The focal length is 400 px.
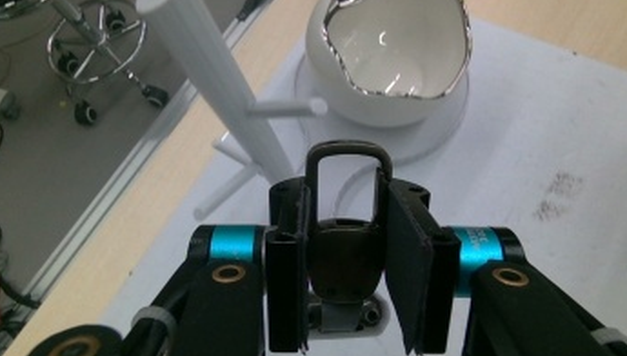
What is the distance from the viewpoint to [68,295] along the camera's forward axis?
1.230ft

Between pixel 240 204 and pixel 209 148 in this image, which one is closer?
pixel 240 204

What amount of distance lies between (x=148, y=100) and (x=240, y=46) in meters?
0.88

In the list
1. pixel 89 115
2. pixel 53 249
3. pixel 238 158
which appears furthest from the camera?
pixel 89 115

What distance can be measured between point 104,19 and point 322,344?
133.7 centimetres

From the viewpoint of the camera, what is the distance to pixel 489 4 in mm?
431

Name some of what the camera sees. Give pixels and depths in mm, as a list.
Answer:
- peg (286,109): 169 mm
- post (222,84): 159 mm

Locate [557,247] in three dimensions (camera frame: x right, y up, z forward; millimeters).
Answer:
(199, -57, 322)

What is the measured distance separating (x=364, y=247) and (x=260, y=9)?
1.31 m

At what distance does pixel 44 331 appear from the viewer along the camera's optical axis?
1.199ft

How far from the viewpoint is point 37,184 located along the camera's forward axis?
1184 mm

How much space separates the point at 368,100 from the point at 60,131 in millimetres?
1268

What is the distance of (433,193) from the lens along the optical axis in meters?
0.35

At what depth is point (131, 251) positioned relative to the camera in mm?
376

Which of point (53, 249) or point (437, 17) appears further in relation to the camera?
point (53, 249)

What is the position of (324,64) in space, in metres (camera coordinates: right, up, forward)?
(0.008, 0.085, 0.299)

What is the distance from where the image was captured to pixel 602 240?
320mm

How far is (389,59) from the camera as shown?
37.3 cm
